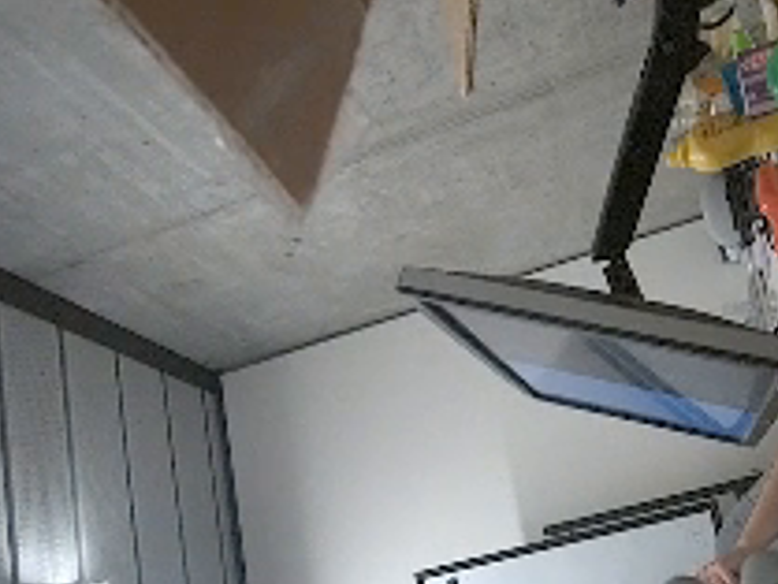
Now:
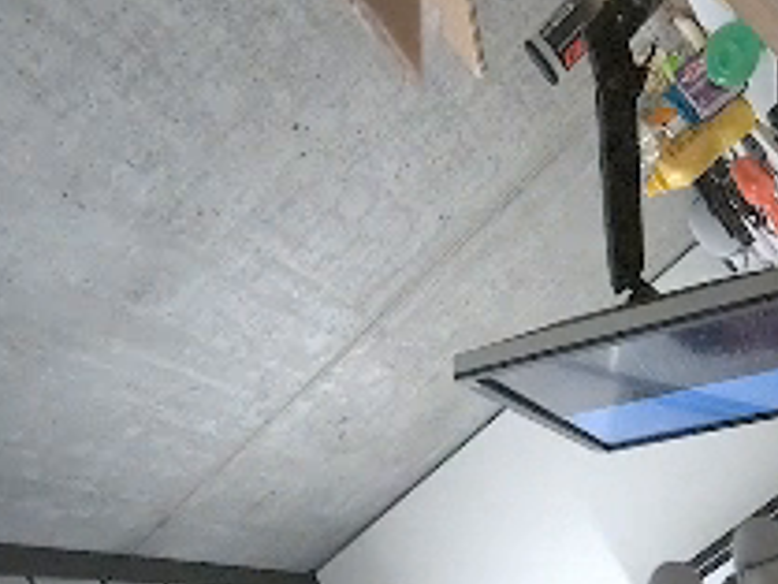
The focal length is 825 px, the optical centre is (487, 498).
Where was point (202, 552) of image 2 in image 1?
[108, 309]
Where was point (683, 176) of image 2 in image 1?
[706, 161]
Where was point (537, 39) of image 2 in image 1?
out of view
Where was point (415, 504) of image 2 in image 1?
[342, 348]
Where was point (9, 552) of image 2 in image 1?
out of view
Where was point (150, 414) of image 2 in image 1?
[91, 151]
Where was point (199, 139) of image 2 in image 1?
out of view
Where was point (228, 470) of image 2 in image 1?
[160, 241]
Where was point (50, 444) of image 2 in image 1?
out of view
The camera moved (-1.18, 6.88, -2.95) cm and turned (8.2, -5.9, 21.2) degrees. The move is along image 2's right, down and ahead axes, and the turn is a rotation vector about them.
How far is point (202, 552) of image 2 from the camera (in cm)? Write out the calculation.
In image 1: (108, 309)
Lens distortion: small, but non-square pixels can throw off triangulation
Depth by eye ≈ 234.9 cm
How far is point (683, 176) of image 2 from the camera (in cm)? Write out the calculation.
In image 1: (706, 161)
Lens distortion: small, but non-square pixels can throw off triangulation
Depth by eye ≈ 136.9 cm
